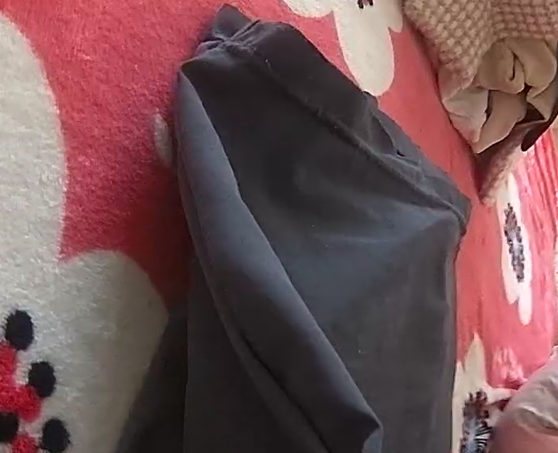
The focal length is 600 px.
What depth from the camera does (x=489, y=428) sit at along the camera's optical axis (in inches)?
25.04

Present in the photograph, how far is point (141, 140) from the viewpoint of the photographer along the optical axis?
0.213 meters

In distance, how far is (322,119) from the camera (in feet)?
0.761

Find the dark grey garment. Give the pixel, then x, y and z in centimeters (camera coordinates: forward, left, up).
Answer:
(320, 256), at (21.0, -1.4, -1.0)

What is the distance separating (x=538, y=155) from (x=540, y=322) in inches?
14.91

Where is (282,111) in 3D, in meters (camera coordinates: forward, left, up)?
(0.227, -0.001, 0.045)

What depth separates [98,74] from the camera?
0.650 feet

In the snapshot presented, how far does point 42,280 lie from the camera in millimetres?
169

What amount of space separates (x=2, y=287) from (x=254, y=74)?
120mm

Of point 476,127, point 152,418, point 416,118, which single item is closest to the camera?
point 152,418

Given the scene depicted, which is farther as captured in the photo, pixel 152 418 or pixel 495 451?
pixel 495 451

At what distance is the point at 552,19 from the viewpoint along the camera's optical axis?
515 millimetres

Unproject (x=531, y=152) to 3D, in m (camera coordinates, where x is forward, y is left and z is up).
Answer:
(1.108, -0.489, 0.162)

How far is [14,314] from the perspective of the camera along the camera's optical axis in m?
0.158

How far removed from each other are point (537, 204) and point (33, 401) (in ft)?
3.656

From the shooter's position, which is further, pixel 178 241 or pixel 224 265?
pixel 178 241

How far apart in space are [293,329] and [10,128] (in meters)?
0.103

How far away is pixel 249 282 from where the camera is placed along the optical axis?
166mm
